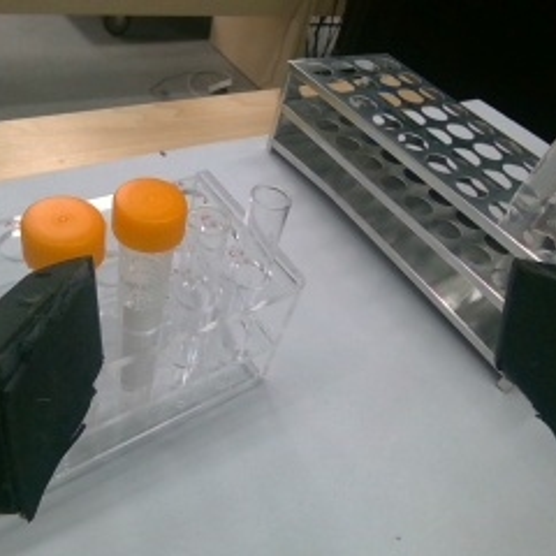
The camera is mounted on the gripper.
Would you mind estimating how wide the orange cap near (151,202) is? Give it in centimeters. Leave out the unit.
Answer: 2.0
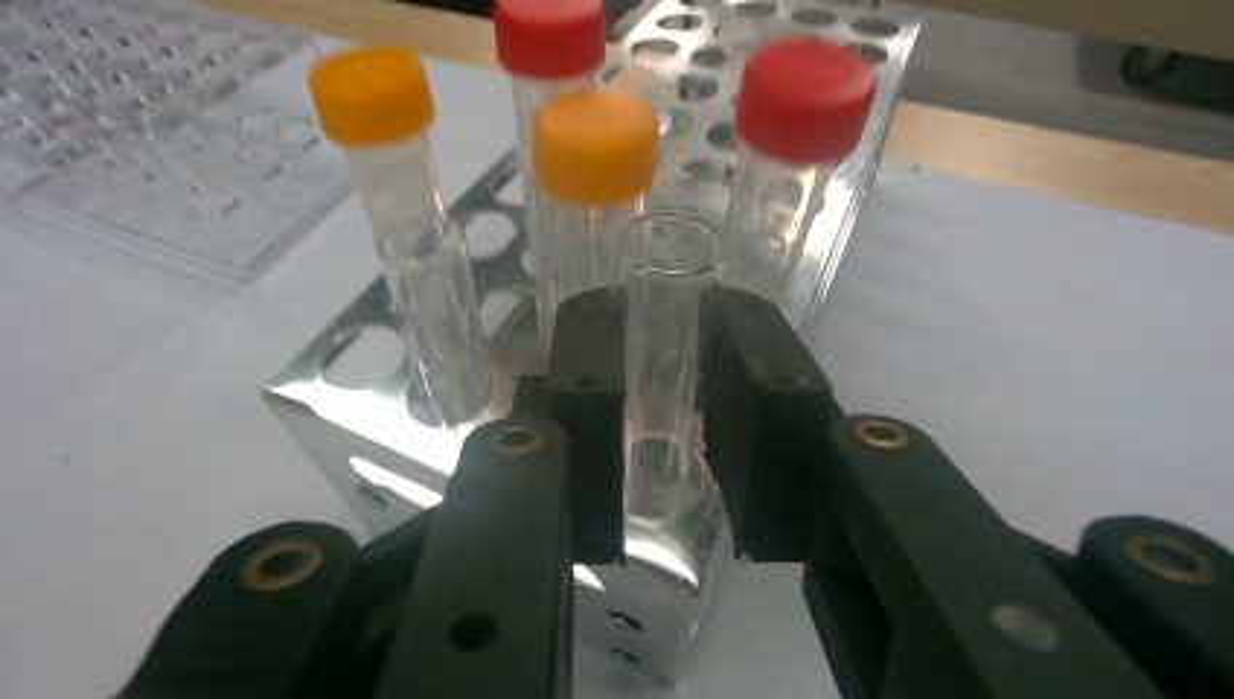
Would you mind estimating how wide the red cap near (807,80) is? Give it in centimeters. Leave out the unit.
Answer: 2.0
